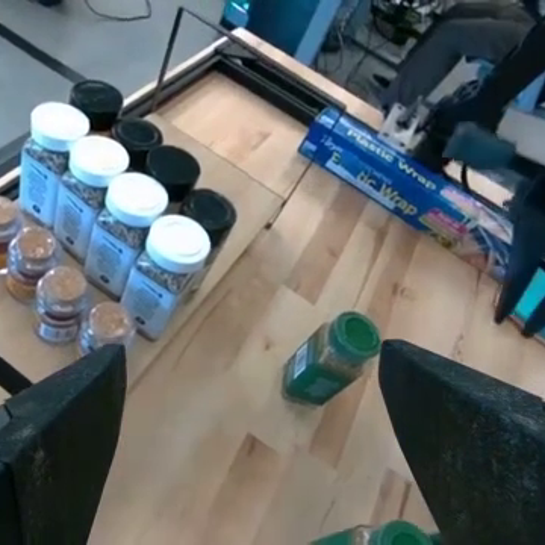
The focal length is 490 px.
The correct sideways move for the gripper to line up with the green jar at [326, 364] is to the right.
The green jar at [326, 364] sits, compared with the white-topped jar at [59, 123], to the right in the photo.
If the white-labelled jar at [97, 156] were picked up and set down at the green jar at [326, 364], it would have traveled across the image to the right.
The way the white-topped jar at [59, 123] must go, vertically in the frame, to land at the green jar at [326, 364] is down.
